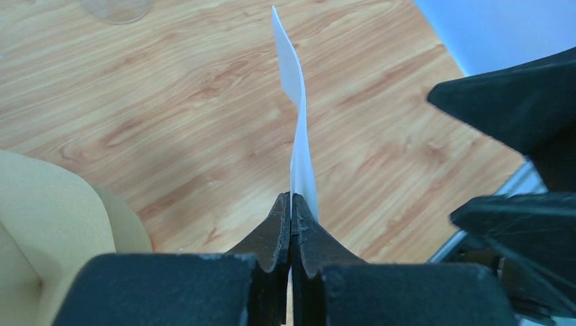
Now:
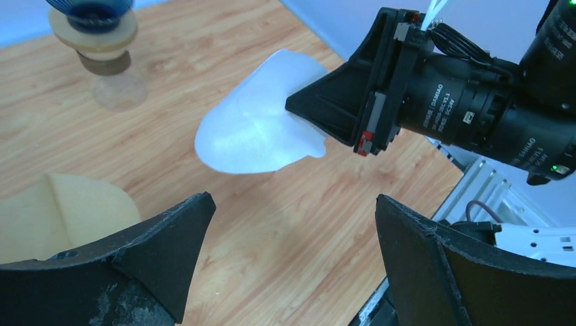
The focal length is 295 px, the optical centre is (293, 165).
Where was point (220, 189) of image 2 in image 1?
[235, 145]
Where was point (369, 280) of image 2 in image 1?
hidden
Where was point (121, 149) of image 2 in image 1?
[115, 77]
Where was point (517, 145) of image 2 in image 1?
moved
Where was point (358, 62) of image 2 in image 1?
moved
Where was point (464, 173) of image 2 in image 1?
[524, 163]
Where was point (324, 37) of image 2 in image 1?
out of view
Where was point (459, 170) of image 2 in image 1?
[519, 156]
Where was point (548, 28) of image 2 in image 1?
moved
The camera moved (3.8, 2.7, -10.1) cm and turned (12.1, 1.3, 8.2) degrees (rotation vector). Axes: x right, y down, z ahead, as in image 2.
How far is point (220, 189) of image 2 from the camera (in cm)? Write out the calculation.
Same point in image 1: (235, 145)
Lens distortion: small
Corrected for the turn = (235, 145) rotated by (-12.1, -1.3, -8.2) degrees = (230, 217)
Disparity in y = 217 − 189 = 28 px
Pixels from centre = 217 − 165 = 52 px
Depth = (focal length × move down − pixels from centre × move ahead) / disparity = (295 × 2.7 − 52 × (-10.1)) / 28 = (796.5 − (-525.2)) / 28 = 1321.7 / 28 = 47.2 cm
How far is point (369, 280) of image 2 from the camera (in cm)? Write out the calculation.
Same point in image 1: hidden, so can't triangulate
Estimated depth ≈ 46.5 cm
